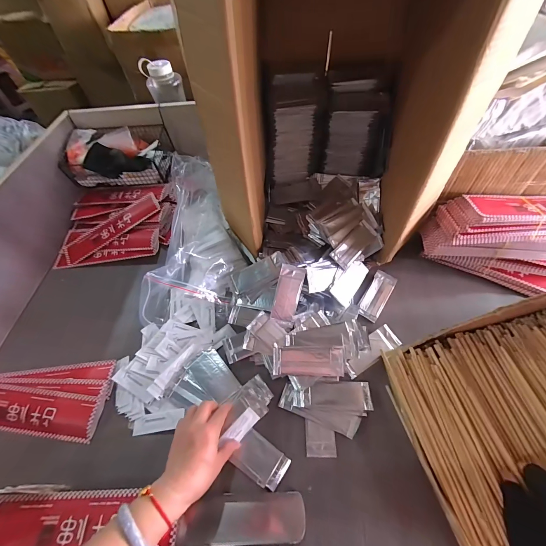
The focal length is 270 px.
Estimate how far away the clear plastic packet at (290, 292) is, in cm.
53.1
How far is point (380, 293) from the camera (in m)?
0.586
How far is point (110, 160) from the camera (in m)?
0.739
